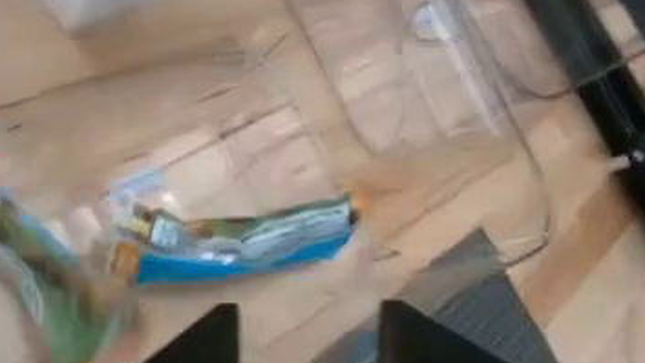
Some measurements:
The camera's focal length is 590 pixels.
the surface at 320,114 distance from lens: 361 millimeters.
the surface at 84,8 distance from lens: 260 millimeters.
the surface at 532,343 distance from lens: 403 millimeters.
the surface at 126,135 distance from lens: 277 millimeters.
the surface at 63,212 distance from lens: 245 millimeters.
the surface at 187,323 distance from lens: 261 millimeters.
